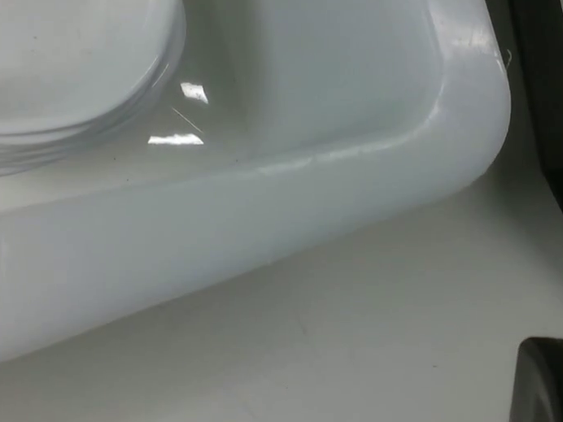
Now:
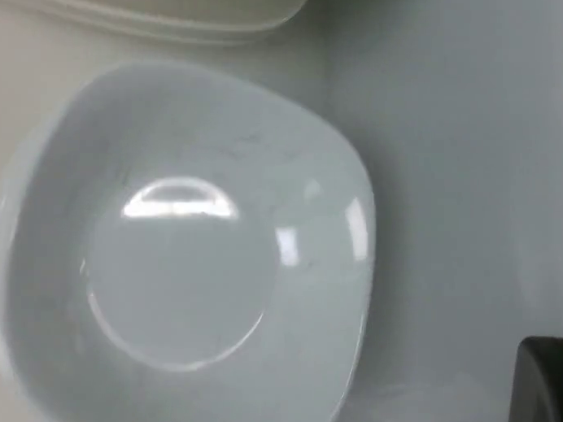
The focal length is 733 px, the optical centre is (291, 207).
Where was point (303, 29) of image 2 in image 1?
out of view
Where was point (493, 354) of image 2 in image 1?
[322, 9]
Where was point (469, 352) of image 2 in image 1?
[309, 24]
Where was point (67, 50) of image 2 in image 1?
out of view
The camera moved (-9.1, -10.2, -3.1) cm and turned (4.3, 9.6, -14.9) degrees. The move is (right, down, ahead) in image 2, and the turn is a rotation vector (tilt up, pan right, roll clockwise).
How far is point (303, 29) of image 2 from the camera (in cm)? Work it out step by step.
Same point in image 1: out of view, so can't triangulate
Depth ≈ 35.2 cm
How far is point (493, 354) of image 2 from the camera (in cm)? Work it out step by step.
Same point in image 1: (322, 9)
Lens distortion: small
With the camera's turn undone = (322, 9) rotated by (-4.3, -9.6, 14.9) degrees = (243, 65)
Shift in y = 65 - 354 = -289 px
Pixels from centre = 65 - 207 = -142 px
Depth = (focal length × move down - pixels from centre × move ahead) / shift = (733 × (-10.2) - (-142) × (-3.1)) / (-289) = (-7476.6 - 440.2) / (-289) = -7916.8 / (-289) = 27.4 cm
